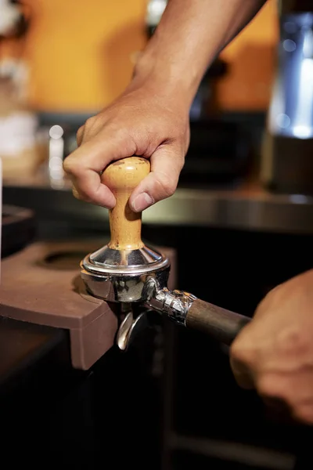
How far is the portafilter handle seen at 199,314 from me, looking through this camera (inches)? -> approx. 24.4 inches
